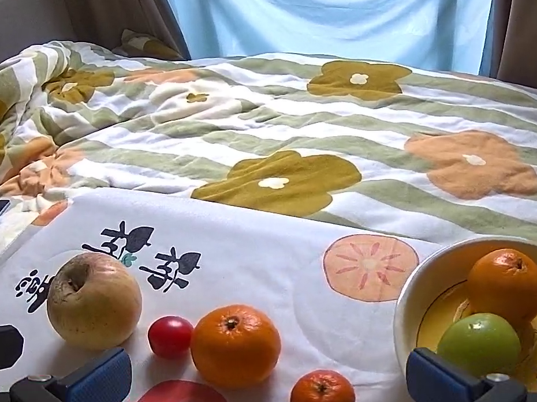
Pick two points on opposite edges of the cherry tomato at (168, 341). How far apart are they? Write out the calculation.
Real span ~ 3.0 cm
Edge pixels: (165, 358), (173, 316)
Span in the image = sqrt((173 - 165)**2 + (358 - 316)**2) = 43 px
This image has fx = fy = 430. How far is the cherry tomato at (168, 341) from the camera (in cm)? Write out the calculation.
Depth = focal length * real span / span in the image = 430 * 3.0 / 43 = 30.0 cm
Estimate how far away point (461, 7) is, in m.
1.228
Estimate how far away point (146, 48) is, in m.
1.572
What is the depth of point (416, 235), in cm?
63.9
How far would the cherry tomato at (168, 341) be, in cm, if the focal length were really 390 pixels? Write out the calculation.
Depth = focal length * real span / span in the image = 390 * 3.0 / 43 = 27.2 cm
